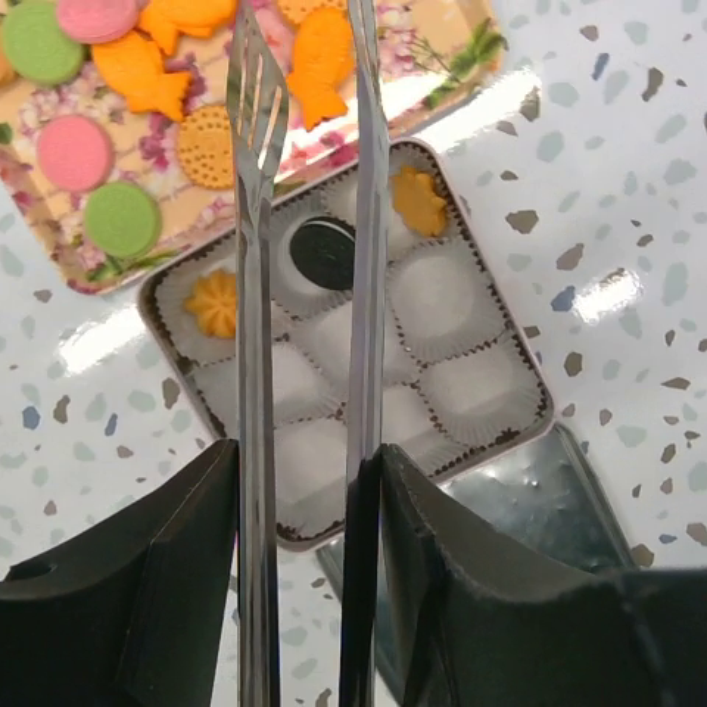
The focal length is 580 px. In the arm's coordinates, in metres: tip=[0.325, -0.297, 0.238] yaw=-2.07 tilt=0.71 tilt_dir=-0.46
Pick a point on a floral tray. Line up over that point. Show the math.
Floral tray: at (466, 36)
Spot straight below the gripper: (331, 352)
Offset right in the picture: about 0.079 m
Offset up in the picture: about 0.188 m
Picture right, in the arm's axes = (cos(yaw), sin(yaw)) = (cos(-2.07), sin(-2.07)) = (-0.479, -0.878)
Picture up, in the arm's axes = (-sin(yaw), cos(yaw)) = (0.878, -0.479)
Move = offset right * picture right + offset up * picture up = 0.079 * (-0.479, -0.878) + 0.188 * (0.878, -0.479) = (0.127, -0.159) m
Target = tip + move = (0.325, -0.297) + (0.127, -0.159) = (0.452, -0.456) m
Length of the move = sqrt(0.127^2 + (-0.159)^2) = 0.203 m
Lined up before the move (within 0.02 m)? 0.203 >= 0.02, so no
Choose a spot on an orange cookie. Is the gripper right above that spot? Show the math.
Orange cookie: at (214, 302)
Spot straight below the gripper: (331, 352)
Offset right in the picture: about -0.070 m
Offset up in the picture: about 0.030 m
Picture right, in the arm's axes = (cos(yaw), sin(yaw)) = (cos(-2.07), sin(-2.07)) = (-0.479, -0.878)
Picture up, in the arm's axes = (-sin(yaw), cos(yaw)) = (0.878, -0.479)
Move = offset right * picture right + offset up * picture up = -0.070 * (-0.479, -0.878) + 0.030 * (0.878, -0.479) = (0.060, 0.047) m
Target = tip + move = (0.325, -0.297) + (0.060, 0.047) = (0.385, -0.250) m
Length of the move = sqrt(0.060^2 + 0.047^2) = 0.076 m
Lined up (within 0.02 m)? 0.076 >= 0.02, so no
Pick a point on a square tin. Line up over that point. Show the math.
Square tin: at (485, 395)
Spot straight below the gripper: (331, 352)
Offset right in the picture: about 0.097 m
Offset up in the picture: about -0.028 m
Picture right, in the arm's axes = (cos(yaw), sin(yaw)) = (cos(-2.07), sin(-2.07)) = (-0.479, -0.878)
Picture up, in the arm's axes = (-sin(yaw), cos(yaw)) = (0.878, -0.479)
Move = offset right * picture right + offset up * picture up = 0.097 * (-0.479, -0.878) + (-0.028) * (0.878, -0.479) = (-0.071, -0.072) m
Target = tip + move = (0.325, -0.297) + (-0.071, -0.072) = (0.254, -0.369) m
Length of the move = sqrt((-0.071)^2 + (-0.072)^2) = 0.101 m
Lined up before the move (within 0.02 m)? 0.101 >= 0.02, so no
